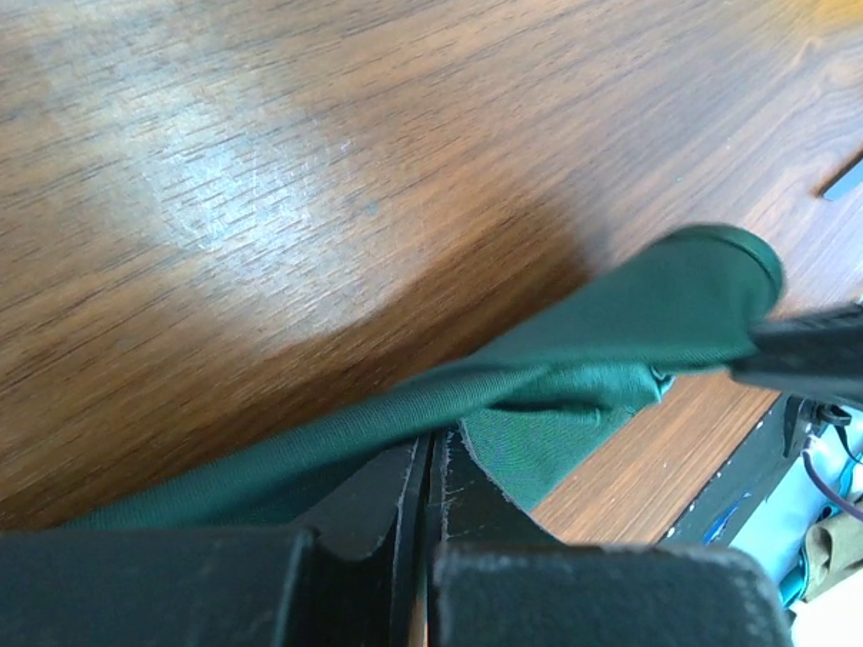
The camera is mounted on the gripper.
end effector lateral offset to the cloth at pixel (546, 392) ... right by 2.9 centimeters
